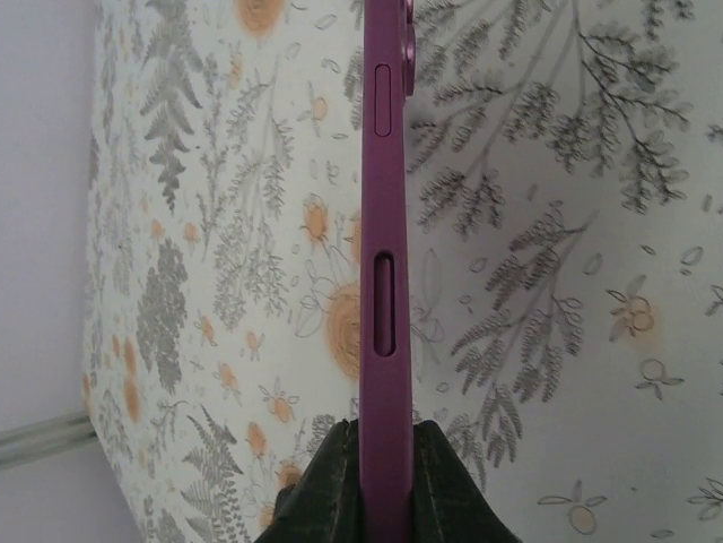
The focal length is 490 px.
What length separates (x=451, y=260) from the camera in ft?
0.547

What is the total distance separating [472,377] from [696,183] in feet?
0.288

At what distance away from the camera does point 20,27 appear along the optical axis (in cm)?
39.8

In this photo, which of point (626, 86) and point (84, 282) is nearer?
point (626, 86)

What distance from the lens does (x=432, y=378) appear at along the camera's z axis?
0.585 ft

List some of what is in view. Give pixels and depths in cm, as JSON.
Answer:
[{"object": "magenta phone case", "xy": [386, 226], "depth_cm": 8.0}]

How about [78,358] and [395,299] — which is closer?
[395,299]

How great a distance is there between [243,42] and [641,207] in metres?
0.209

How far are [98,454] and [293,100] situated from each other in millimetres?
555

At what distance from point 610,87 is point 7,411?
0.660 metres

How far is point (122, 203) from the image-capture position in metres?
0.411

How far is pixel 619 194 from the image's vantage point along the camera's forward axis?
0.125 m

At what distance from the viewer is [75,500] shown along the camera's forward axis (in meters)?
0.536

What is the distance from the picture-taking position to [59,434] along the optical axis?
588mm

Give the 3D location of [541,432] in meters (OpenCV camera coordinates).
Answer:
(0.055, 0.049, 0.147)

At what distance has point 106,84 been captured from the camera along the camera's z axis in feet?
1.346

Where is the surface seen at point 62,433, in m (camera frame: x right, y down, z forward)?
(-0.357, 0.194, 0.590)

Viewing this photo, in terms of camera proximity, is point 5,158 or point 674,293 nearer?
point 674,293
